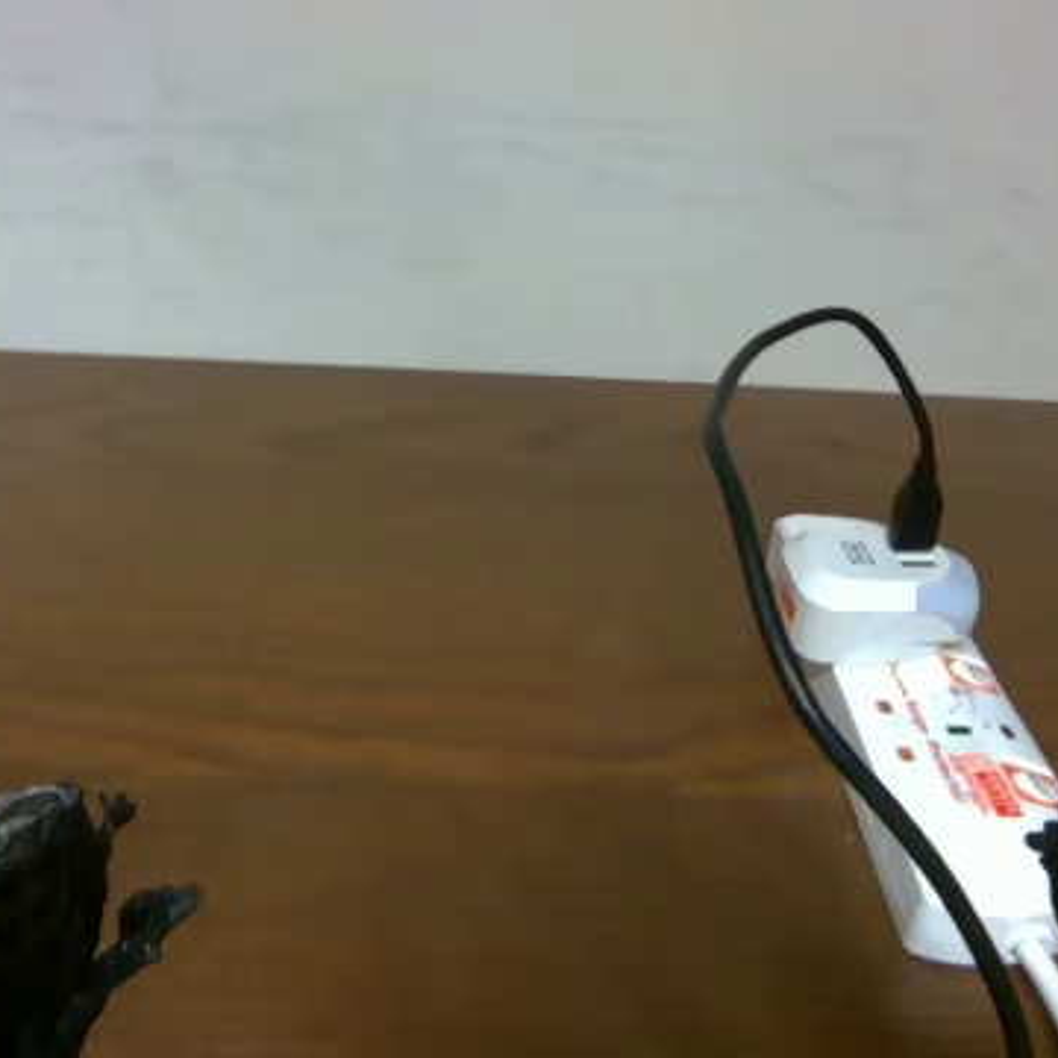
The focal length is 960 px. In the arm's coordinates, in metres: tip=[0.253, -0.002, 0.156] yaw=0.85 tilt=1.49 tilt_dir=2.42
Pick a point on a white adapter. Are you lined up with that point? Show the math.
White adapter: at (868, 574)
Going straight down, the gripper lands: below the picture
Gap right in the picture ≈ 0.109 m
Gap up in the picture ≈ 0.218 m
Picture right, in the arm's axes = (cos(yaw), sin(yaw)) = (cos(0.85), sin(0.85)) = (0.660, 0.751)
Picture up, in the arm's axes = (-sin(yaw), cos(yaw)) = (-0.751, 0.660)
Move = gap right * picture right + gap up * picture up = 0.109 * (0.660, 0.751) + 0.218 * (-0.751, 0.660) = (-0.092, 0.226) m
Goal = tip + move = (0.253, -0.002) + (-0.092, 0.226) = (0.161, 0.224) m
Distance to move = sqrt((-0.092)^2 + 0.226^2) = 0.244 m
Lined up (within 0.02 m)? 0.244 >= 0.02, so no
